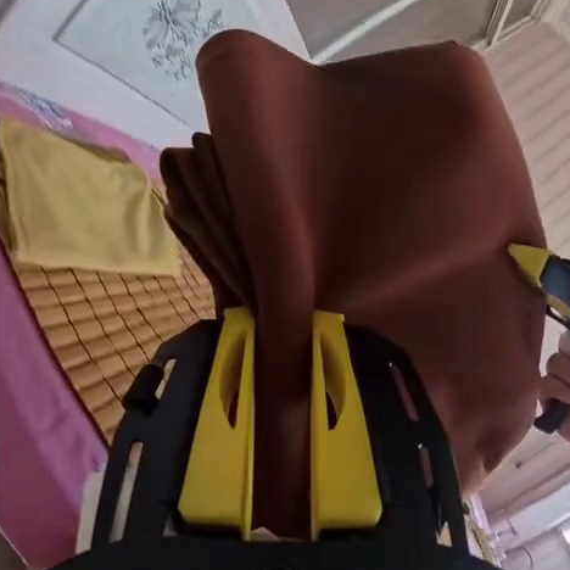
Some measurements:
Tell me: the spot at pixel (123, 549) or the spot at pixel (45, 530), which is nearer the camera?
the spot at pixel (123, 549)

Is the distance from the camera to the spot at pixel (137, 175) smaller than the distance from the camera to the spot at pixel (149, 566)?
no

